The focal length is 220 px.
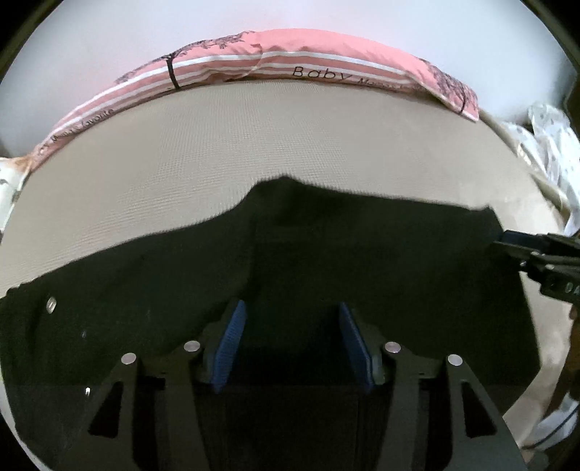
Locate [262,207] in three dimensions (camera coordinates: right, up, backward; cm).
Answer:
(-1.8, 2.7, -14.5)

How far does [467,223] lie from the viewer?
17.0 centimetres

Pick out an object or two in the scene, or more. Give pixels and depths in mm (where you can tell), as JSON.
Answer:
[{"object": "pale patterned cloth", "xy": [551, 145]}, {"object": "black pants", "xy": [326, 261], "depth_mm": 139}]

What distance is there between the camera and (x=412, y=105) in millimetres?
306

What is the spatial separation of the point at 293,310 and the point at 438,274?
0.12 metres

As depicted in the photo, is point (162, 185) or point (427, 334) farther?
point (162, 185)

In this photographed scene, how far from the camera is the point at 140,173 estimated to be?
184 millimetres

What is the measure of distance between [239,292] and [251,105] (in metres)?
0.24

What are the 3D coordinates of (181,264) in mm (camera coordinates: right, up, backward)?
(-68, -11, -129)

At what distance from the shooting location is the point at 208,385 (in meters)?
0.06

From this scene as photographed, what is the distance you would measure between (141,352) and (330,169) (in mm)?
210

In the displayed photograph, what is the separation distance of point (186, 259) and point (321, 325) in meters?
0.09

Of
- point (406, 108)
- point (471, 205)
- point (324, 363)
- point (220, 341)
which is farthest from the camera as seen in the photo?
point (406, 108)

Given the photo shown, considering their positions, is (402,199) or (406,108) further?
(406,108)

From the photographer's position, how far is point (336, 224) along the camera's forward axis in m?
0.15

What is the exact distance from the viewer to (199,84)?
261 millimetres

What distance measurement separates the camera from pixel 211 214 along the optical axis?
0.17m

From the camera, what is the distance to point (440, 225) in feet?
0.54
